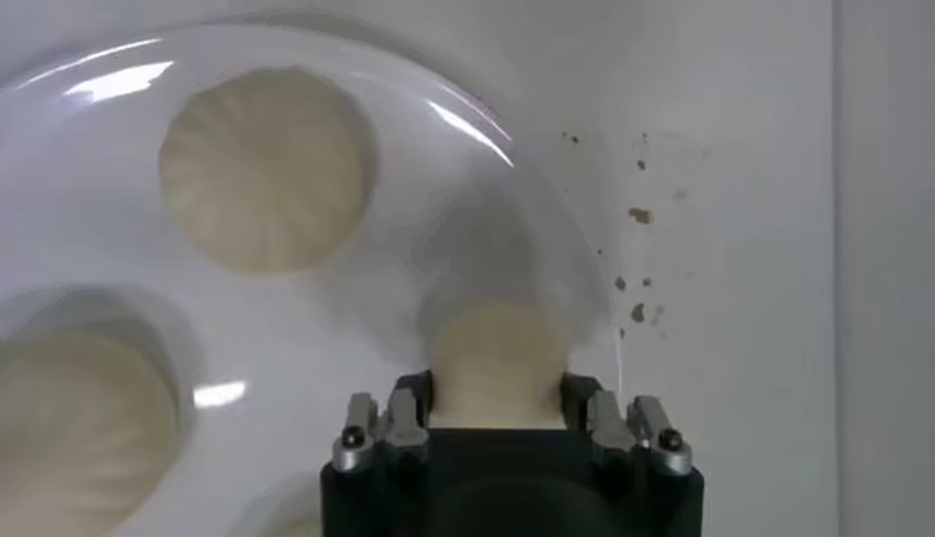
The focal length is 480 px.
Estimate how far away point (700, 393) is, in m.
0.279
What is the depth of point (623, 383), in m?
0.261
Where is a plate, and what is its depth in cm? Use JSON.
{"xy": [268, 346], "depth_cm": 21.6}
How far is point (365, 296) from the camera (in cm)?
22.7
